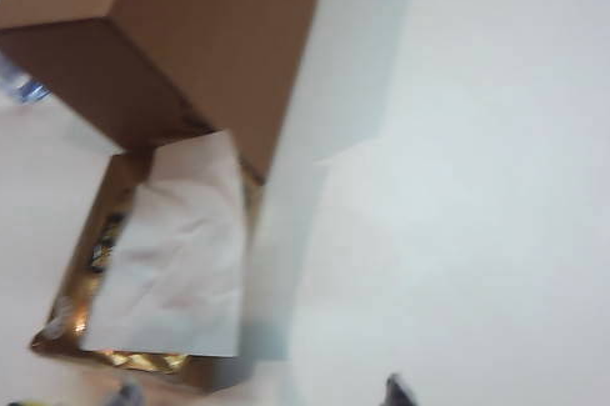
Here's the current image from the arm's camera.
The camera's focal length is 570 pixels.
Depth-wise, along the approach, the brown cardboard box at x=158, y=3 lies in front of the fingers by 23 centimeters.
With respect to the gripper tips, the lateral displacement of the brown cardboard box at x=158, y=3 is 8 centimeters to the left.
